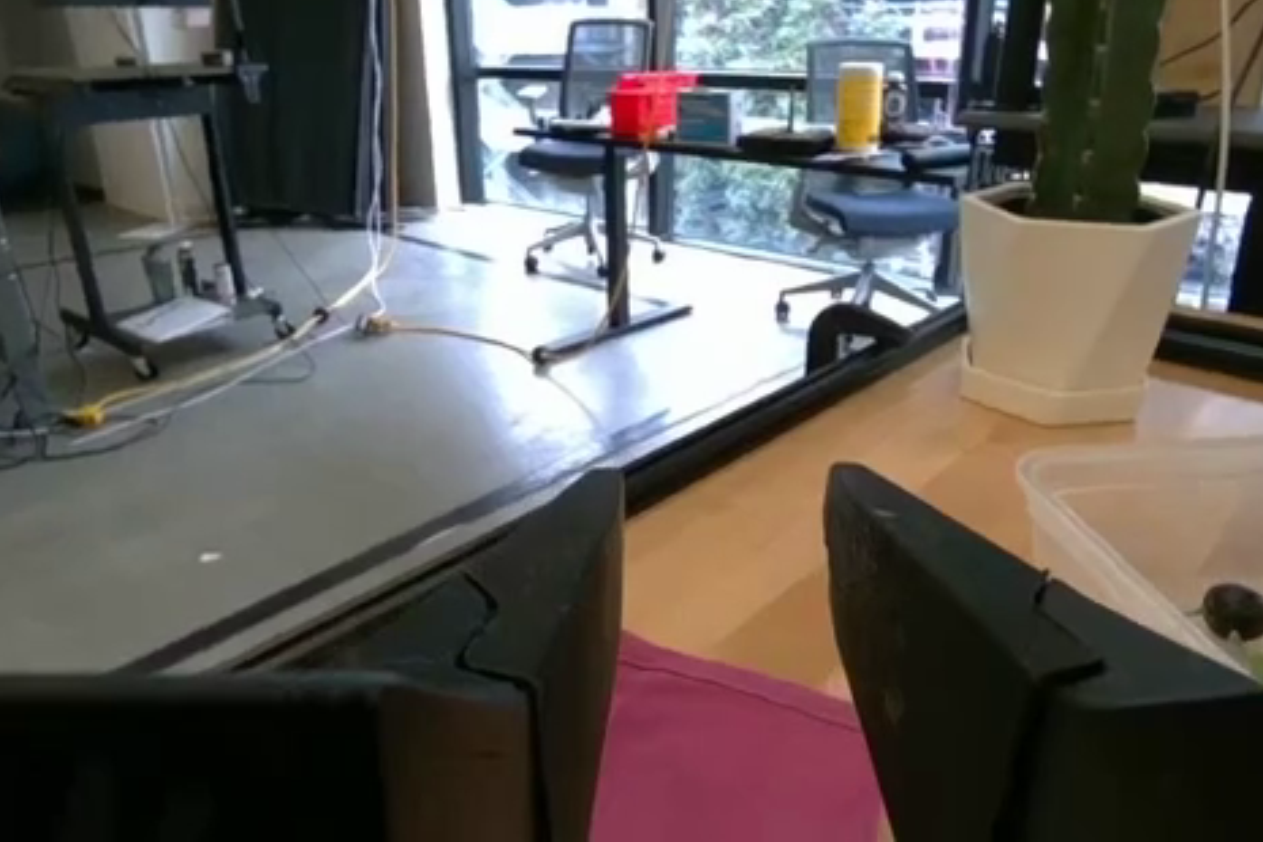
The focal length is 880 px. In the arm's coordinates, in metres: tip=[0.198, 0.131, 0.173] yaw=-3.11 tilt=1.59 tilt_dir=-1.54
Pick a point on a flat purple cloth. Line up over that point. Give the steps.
Flat purple cloth: pixel (753, 748)
Where the gripper would land: below the image
Offset right in the image ≈ 0.027 m
Offset up in the image ≈ 0.125 m
Image right, in the arm's axes = (cos(yaw), sin(yaw)) = (cos(-3.11), sin(-3.11)) = (-1.000, -0.032)
Image up, in the arm's axes = (-sin(yaw), cos(yaw)) = (0.032, -1.000)
Move = offset right * image right + offset up * image up = 0.027 * (-1.000, -0.032) + 0.125 * (0.032, -1.000) = (-0.023, -0.126) m
New position = tip + move = (0.198, 0.131) + (-0.023, -0.126) = (0.175, 0.005) m
Distance to move = sqrt((-0.023)^2 + (-0.126)^2) = 0.128 m
Lined up before the move (within 0.02 m)? 0.128 >= 0.02, so no
